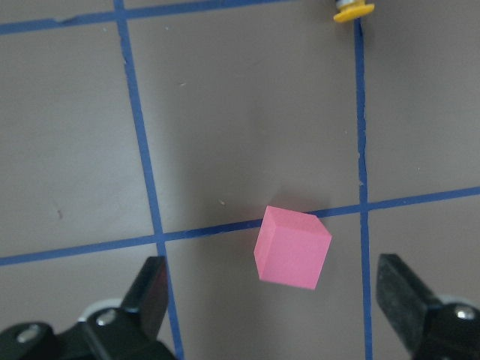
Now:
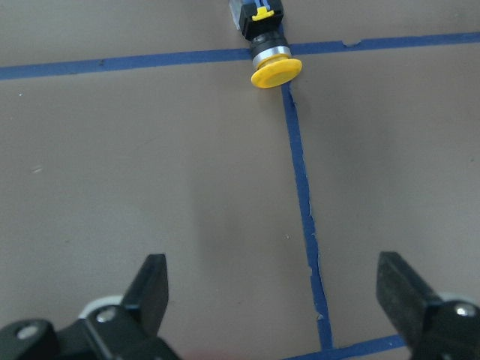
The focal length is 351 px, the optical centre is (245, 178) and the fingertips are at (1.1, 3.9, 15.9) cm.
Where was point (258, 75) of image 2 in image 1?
[340, 16]
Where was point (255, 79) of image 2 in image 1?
[337, 18]
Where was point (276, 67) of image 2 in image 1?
[355, 11]
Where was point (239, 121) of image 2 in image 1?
[320, 48]
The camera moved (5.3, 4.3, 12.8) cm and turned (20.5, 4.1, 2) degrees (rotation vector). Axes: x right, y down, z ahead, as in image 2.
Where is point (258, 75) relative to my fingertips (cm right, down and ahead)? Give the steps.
Same point in image 1: (340, 16)
Lens distortion: small
With the camera's turn undone = (340, 16) rotated by (-20.5, -4.1, -2) degrees = (303, 151)
Shift in y = 151 - 75 = 76 px
Pixels from centre = 151 - 178 = -27 px
Depth = (focal length * move down - pixels from centre * move ahead) / shift = (351 * 4.3 - (-27) * 12.8) / 76 = (1509.3 - (-345.6)) / 76 = 1854.9 / 76 = 24.4 cm
Right of the camera = (x - centre x) * depth / focal length = (258 - 245) * 24.4 / 351 = 0.9 cm
Down from the camera = (y - centre y) * depth / focal length = (75 - 178) * 24.4 / 351 = -7.2 cm
From the fingertips = (right, down, depth) - fingertips = (0.9, -7.2, 24.4) - (1.1, 3.9, 15.9) = (-0.2, -11.1, 8.5) cm
Between the fingers? no
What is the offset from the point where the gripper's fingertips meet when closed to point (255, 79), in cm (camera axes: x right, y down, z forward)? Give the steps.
Same point in image 1: (337, 18)
Lens distortion: small
With the camera's turn undone = (337, 18) rotated by (-20.5, -4.1, -2) degrees = (301, 152)
Shift in y = 152 - 79 = 73 px
Pixels from centre = 152 - 178 = -26 px
Depth = (focal length * move down - pixels from centre * move ahead) / shift = (351 * 4.3 - (-26) * 12.8) / 73 = (1509.3 - (-332.8)) / 73 = 1842.1 / 73 = 25.2 cm
Right of the camera = (x - centre x) * depth / focal length = (255 - 245) * 25.2 / 351 = 0.7 cm
Down from the camera = (y - centre y) * depth / focal length = (79 - 178) * 25.2 / 351 = -7.1 cm
From the fingertips = (right, down, depth) - fingertips = (0.7, -7.1, 25.2) - (1.1, 3.9, 15.9) = (-0.4, -11.0, 9.3) cm
Between the fingers? no
